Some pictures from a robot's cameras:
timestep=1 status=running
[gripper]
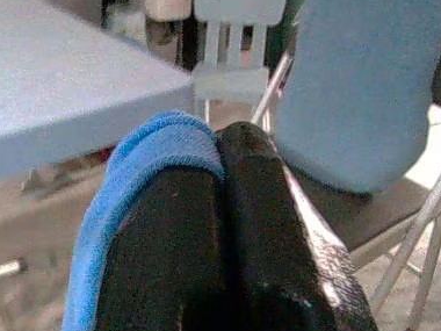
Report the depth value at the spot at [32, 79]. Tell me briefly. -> About 45.8 cm from the camera.
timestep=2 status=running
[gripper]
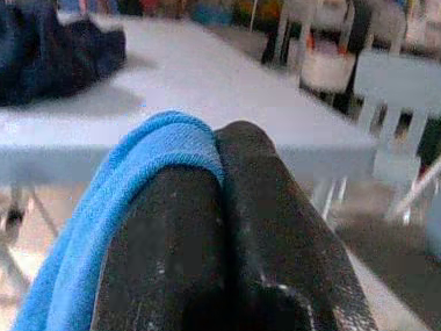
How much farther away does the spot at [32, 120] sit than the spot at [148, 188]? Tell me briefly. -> Around 37.1 cm deeper.
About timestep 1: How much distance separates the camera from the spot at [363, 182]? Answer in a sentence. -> That's 89.2 cm.
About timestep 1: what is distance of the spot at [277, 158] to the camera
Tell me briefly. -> Approximately 8.2 cm.
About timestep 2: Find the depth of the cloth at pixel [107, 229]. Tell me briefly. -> Approximately 6.9 cm.
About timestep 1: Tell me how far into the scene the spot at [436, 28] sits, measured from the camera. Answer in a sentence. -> The depth is 80.6 cm.
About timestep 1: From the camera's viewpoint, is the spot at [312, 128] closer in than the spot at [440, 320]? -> Yep.
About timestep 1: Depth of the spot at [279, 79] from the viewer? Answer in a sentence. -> I'd say 102.6 cm.
